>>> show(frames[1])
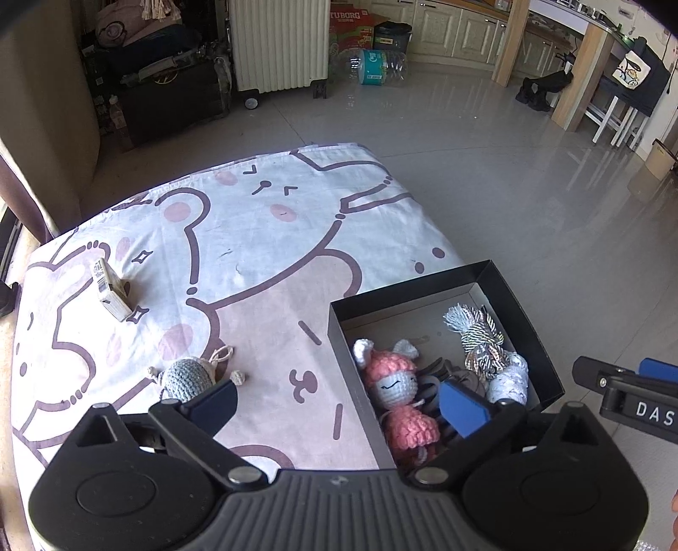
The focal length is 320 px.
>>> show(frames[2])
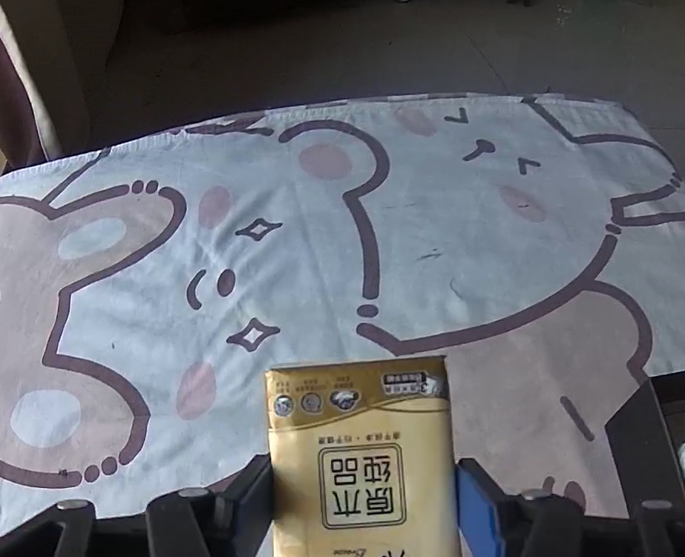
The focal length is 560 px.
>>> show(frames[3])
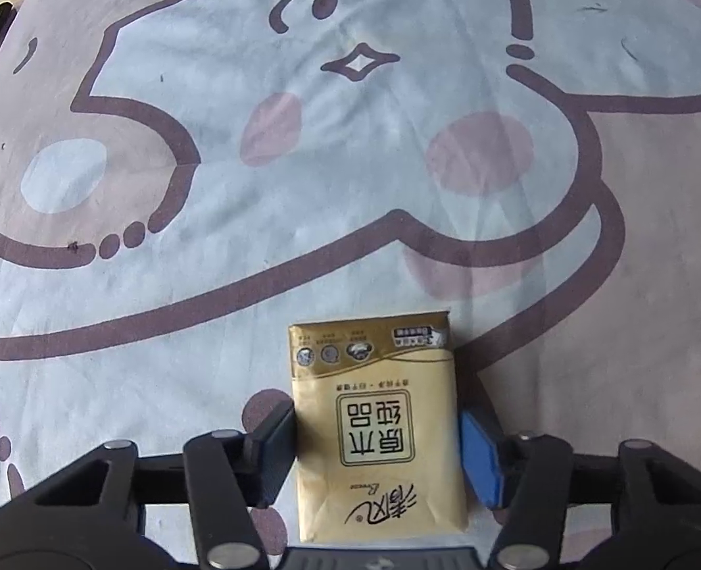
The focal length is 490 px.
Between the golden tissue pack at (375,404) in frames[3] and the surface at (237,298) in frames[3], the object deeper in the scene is the surface at (237,298) in frames[3].
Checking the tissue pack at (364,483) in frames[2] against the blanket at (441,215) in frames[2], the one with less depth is the tissue pack.
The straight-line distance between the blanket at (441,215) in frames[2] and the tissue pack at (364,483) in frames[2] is 33.8 cm.
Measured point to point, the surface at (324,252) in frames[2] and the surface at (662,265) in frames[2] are 28.1 cm apart.
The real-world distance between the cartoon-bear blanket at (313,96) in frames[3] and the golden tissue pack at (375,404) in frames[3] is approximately 14.9 cm.
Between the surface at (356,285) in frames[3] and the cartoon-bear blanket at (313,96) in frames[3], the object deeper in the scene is the cartoon-bear blanket at (313,96) in frames[3].
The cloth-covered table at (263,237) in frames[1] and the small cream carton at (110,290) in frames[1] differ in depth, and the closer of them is the small cream carton.
